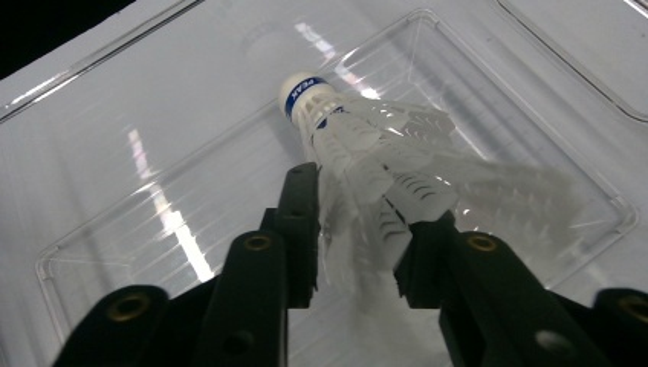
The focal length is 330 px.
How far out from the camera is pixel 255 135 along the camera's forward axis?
18.2 centimetres

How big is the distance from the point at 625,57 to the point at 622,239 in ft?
0.317

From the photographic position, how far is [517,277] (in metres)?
0.062

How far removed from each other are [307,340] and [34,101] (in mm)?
220

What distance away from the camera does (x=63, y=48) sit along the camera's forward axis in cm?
21.8

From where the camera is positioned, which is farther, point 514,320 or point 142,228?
point 142,228

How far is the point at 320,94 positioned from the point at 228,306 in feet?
0.334

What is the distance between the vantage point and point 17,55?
221 millimetres

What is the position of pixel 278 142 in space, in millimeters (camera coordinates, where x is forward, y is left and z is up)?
(179, 24, 22)

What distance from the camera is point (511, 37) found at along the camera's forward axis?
18.3cm

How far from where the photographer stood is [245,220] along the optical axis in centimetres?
16.8

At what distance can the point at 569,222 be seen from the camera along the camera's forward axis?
0.147 metres

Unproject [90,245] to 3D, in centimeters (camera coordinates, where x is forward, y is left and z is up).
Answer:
(17.4, 12.3, -3.3)

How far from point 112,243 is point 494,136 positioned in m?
0.205

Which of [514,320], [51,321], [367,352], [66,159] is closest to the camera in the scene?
[514,320]

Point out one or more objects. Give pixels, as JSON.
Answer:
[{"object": "shuttlecock", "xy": [359, 144]}]

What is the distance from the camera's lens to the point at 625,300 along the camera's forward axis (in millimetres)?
59

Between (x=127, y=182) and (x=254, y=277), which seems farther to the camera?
(x=127, y=182)
